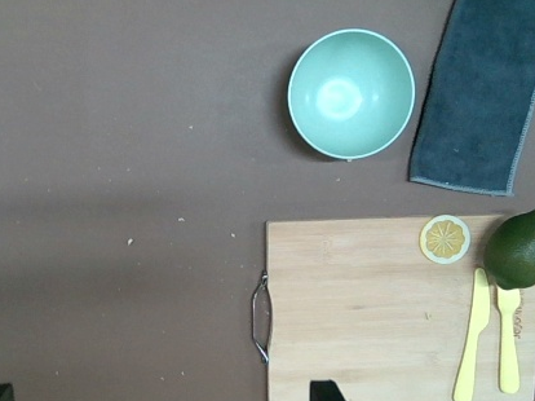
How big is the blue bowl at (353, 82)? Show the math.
Real size ≈ 13.6 cm
Opposite edges: (351, 29), (351, 158)
Size in the image = 158 − 29 = 129 px
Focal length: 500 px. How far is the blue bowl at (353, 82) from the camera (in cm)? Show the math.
Distance from the camera = focal length × real size ÷ size in the image = 500 × 13.6 ÷ 129 = 52.7 cm
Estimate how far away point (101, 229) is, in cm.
59.2
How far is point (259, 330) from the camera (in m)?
0.606
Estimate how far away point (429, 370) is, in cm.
60.5
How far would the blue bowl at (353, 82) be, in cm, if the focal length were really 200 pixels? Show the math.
Distance from the camera = focal length × real size ÷ size in the image = 200 × 13.6 ÷ 129 = 21.1 cm
